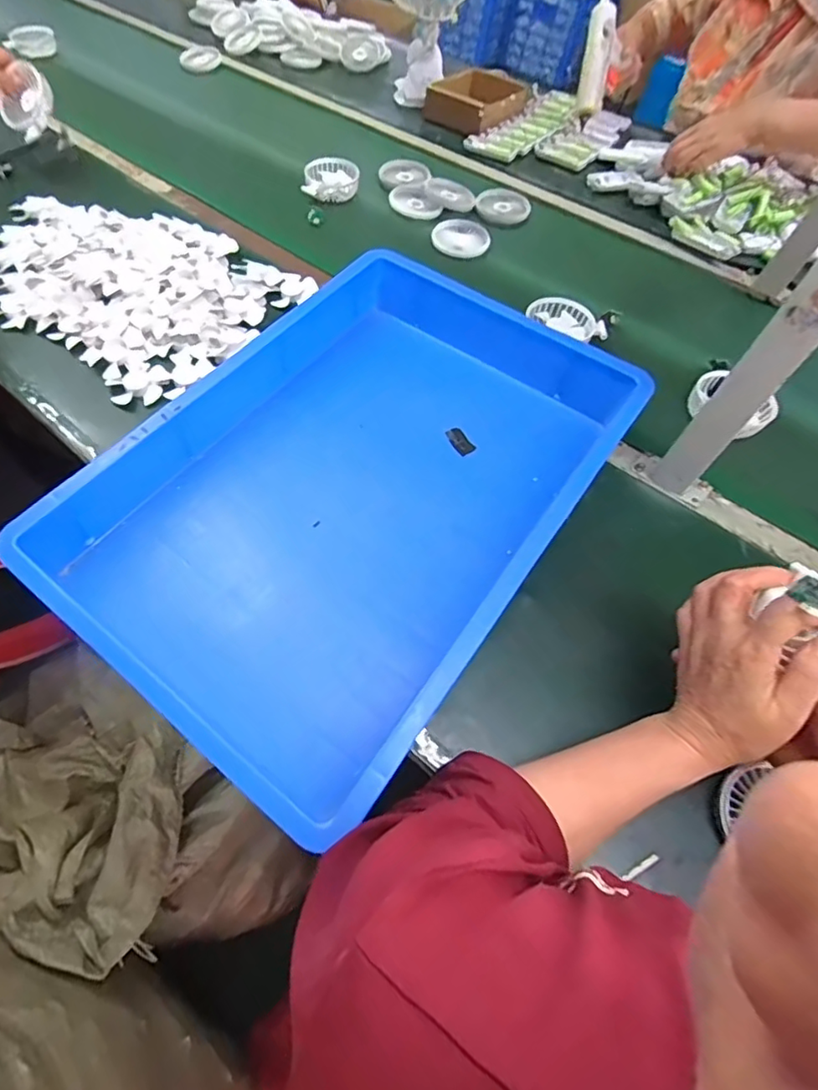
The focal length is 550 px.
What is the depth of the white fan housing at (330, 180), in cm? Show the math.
Edges: (303, 180), (359, 180)
True size ≈ 9.2 cm
Size in pixels = 359 - 303 = 56 px
Depth = focal length · true size / size in pixels = 550 · 9.2 / 56 = 90.4 cm
